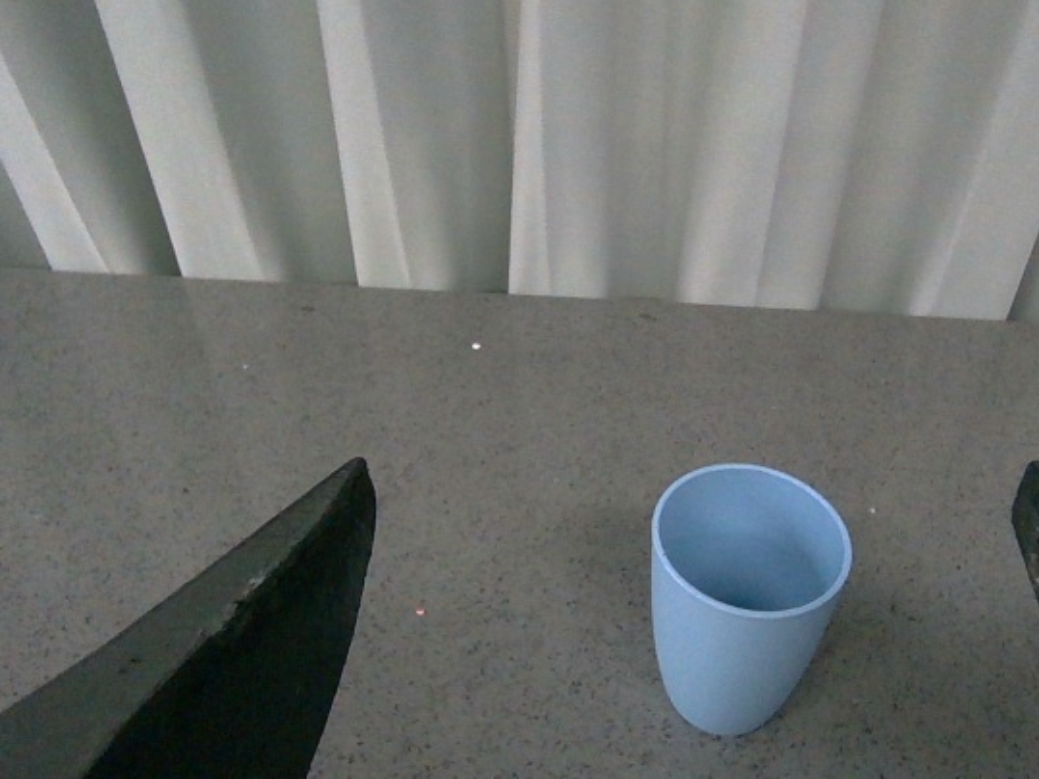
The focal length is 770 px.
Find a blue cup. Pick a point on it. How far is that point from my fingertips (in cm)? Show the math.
Where the fingertips would meet: at (683, 489), depth: about 10.2 cm
Blue cup: at (752, 552), depth: about 36.2 cm
Forward = object depth - fingertip depth = 36.2 - 10.2 = 26.0 cm
Right of the fingertips: about 5.5 cm
Down from the fingertips: about 8.5 cm
Total distance = sqrt(forward^2 + right^2 + down^2) = sqrt(26.0^2 + 5.5^2 + 8.5^2) = 27.9 cm
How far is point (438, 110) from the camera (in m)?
0.592
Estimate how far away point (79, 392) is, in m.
0.539
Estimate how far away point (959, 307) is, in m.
0.662
